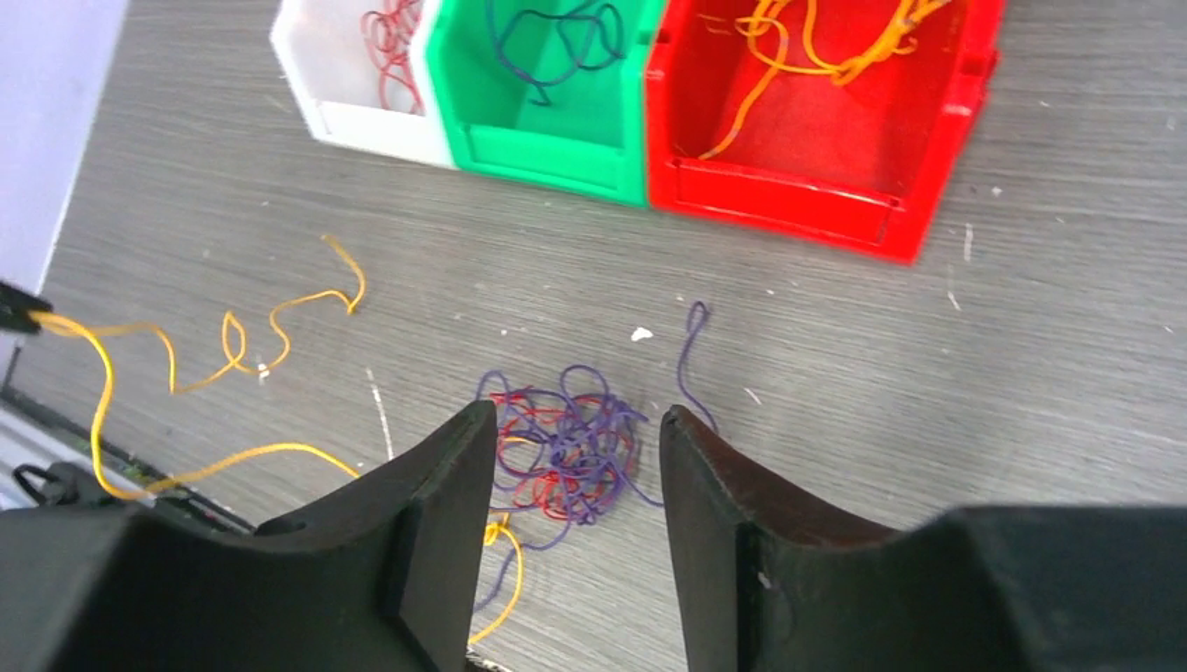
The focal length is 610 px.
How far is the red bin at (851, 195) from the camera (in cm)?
23.0
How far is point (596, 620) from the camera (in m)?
0.304
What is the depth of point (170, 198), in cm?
50.2
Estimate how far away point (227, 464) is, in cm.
42.8
